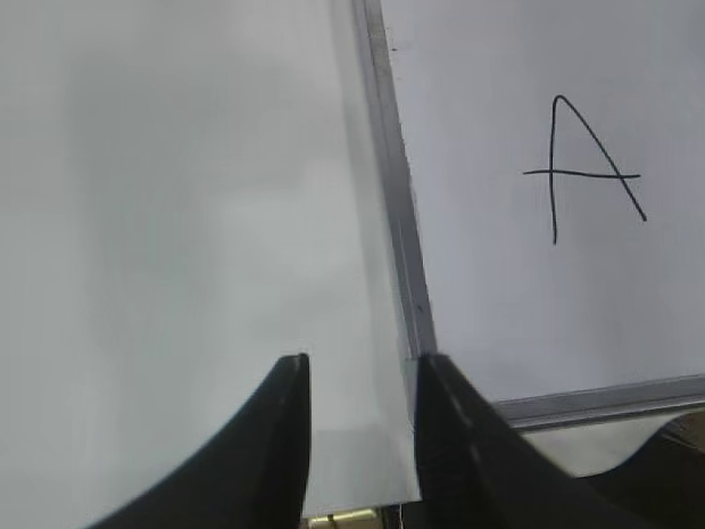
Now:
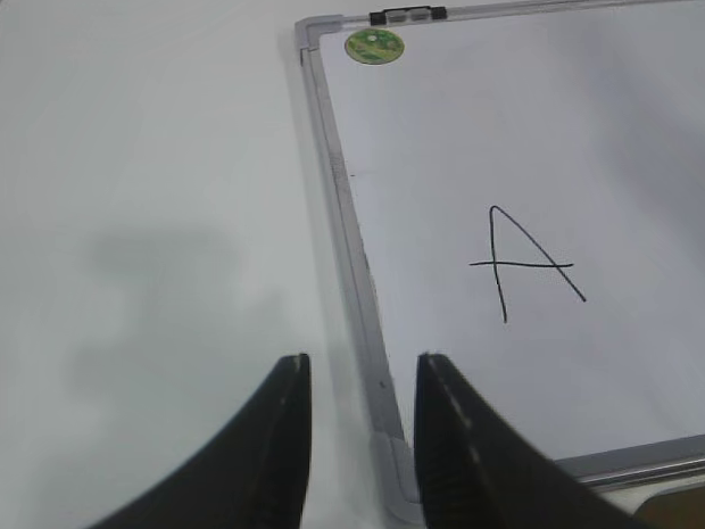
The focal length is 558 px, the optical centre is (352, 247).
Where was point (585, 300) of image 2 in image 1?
[645, 220]
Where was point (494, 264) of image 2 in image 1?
[550, 173]
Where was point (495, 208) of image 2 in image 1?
[560, 99]
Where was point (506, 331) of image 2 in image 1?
[552, 252]
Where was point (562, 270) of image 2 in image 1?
[626, 182]
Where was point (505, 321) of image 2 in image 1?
[554, 242]
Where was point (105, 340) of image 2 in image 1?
[141, 253]
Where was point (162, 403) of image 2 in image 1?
[204, 321]
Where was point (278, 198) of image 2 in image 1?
[309, 81]
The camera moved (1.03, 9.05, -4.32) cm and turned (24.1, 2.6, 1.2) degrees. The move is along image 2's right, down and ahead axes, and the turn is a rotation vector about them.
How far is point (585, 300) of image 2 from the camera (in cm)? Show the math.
Match in image 1: (645, 220)
Lens distortion: small
Corrected for the turn = (645, 220) rotated by (-24.1, -2.6, -1.2) degrees = (634, 456)
Disparity in y = 456 - 300 = 156 px
Pixels from centre = 456 - 247 = 209 px
Depth = (focal length * move down - pixels from centre * move ahead) / disparity = (558 * 9.05 - 209 * (-4.32)) / 156 = (5049.9 - (-902.88)) / 156 = 5952.78 / 156 = 38.2 cm
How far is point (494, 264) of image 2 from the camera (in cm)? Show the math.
Match in image 1: (550, 173)
Lens distortion: small
Corrected for the turn = (550, 173) rotated by (-24.1, -2.6, -1.2) degrees = (528, 408)
Disparity in y = 408 - 264 = 144 px
Pixels from centre = 408 - 247 = 161 px
Depth = (focal length * move down - pixels from centre * move ahead) / disparity = (558 * 9.05 - 161 * (-4.32)) / 144 = (5049.9 - (-695.52)) / 144 = 5745.42 / 144 = 39.9 cm
